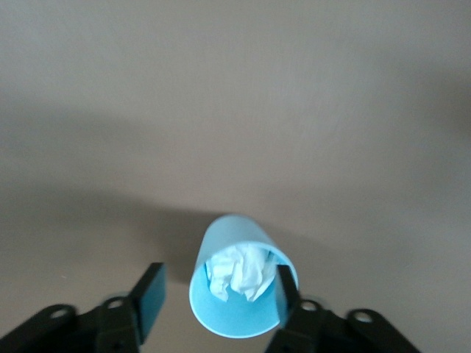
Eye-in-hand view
How far sideways must you move the gripper to be aligned with the sky-blue cup in cm? Round it.
From here, 1 centimetre to the right.
What's the approach distance from the fingertips to the sky-blue cup in cm? Round it.
Roughly 4 centimetres ahead of the tips.
